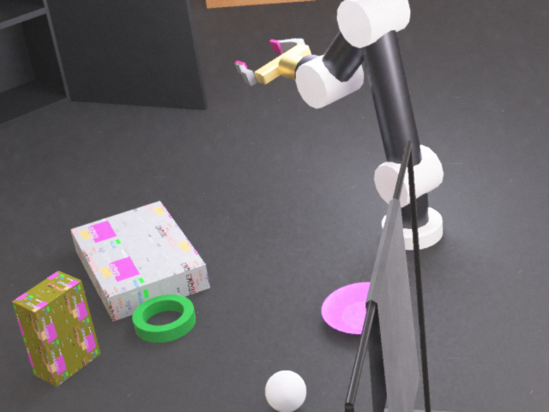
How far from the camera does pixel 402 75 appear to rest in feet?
6.35

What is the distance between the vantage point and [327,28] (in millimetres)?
3057

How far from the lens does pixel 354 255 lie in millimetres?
2061

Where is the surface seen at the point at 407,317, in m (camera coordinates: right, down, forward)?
(0.160, 0.134, 1.312)

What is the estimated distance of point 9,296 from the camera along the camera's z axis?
2090 mm

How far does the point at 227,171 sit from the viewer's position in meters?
2.41

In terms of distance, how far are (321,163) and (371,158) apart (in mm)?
111

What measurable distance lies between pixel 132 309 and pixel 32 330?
0.777 ft

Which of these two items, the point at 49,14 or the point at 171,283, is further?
the point at 49,14

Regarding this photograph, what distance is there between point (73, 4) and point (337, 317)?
1211mm

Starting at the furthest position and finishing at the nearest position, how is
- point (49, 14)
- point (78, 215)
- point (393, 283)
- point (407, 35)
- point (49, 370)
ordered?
point (407, 35)
point (49, 14)
point (78, 215)
point (49, 370)
point (393, 283)

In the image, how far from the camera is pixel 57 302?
70.39 inches

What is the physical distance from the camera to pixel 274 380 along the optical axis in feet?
5.52

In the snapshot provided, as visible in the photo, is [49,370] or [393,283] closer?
[393,283]

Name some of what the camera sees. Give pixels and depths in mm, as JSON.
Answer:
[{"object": "box", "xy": [57, 328], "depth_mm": 1801}]

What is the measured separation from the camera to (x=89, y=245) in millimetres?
2108

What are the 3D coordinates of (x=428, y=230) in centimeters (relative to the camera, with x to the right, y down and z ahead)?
(28.9, 4.6, 203.8)

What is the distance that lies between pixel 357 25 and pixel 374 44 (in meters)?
0.05
